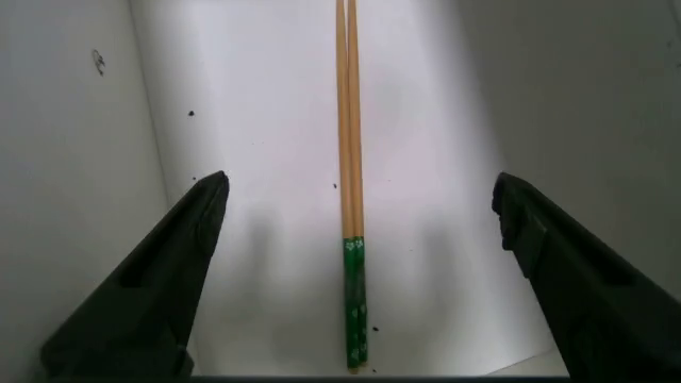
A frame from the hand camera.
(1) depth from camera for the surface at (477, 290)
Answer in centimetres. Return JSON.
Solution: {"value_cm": 20.3}
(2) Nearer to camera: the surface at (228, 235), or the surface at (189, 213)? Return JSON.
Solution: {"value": "surface at (189, 213)"}
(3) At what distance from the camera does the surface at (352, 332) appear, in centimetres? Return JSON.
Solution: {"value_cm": 19.3}
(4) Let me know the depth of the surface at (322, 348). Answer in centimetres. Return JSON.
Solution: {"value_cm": 19.5}
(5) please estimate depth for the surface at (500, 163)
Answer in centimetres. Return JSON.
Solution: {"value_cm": 21.7}
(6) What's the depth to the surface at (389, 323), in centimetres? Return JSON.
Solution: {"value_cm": 19.7}
